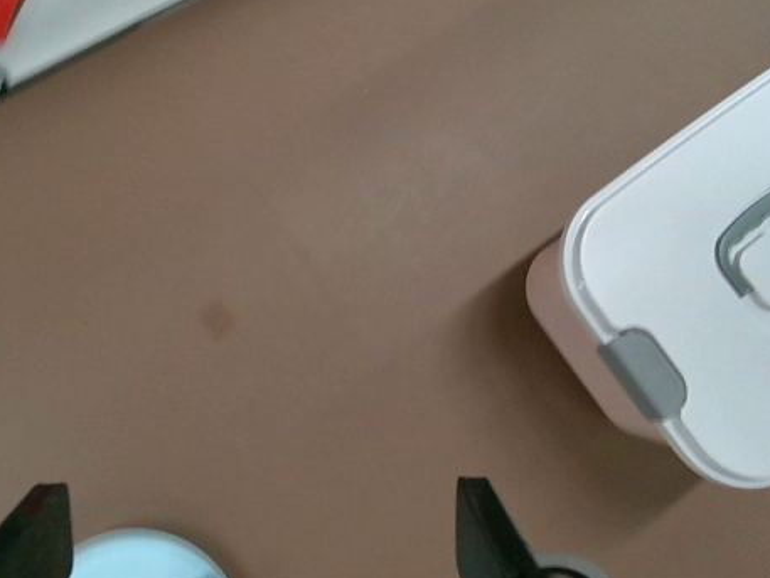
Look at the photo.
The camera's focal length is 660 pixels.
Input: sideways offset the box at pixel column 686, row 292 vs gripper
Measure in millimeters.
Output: Right: 285 millimeters
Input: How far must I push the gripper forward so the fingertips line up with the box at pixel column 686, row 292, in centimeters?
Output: Roughly 31.0 centimeters
